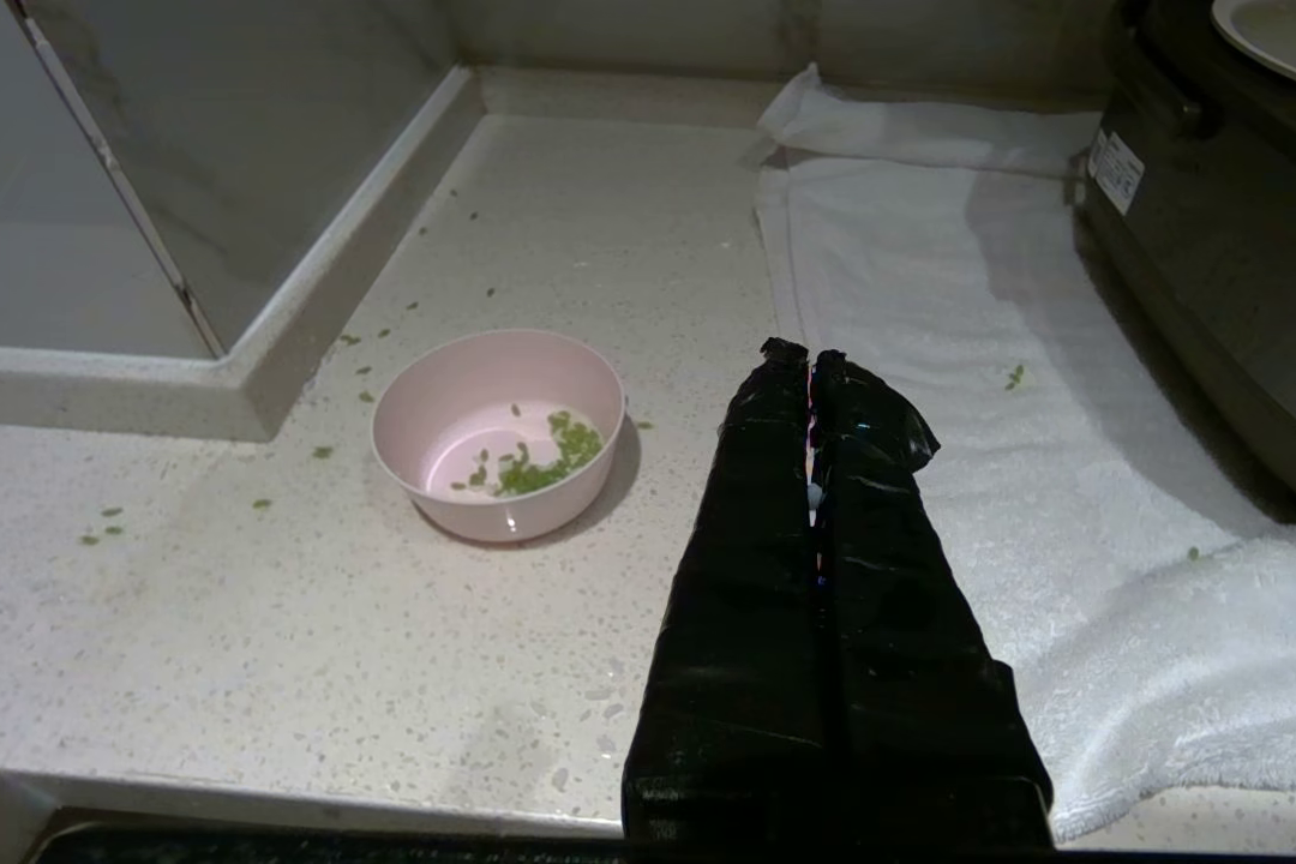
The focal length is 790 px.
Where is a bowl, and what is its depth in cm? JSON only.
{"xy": [467, 409], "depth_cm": 42.0}
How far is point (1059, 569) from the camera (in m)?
0.370
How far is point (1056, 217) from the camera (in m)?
0.574
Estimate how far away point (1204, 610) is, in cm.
34.9
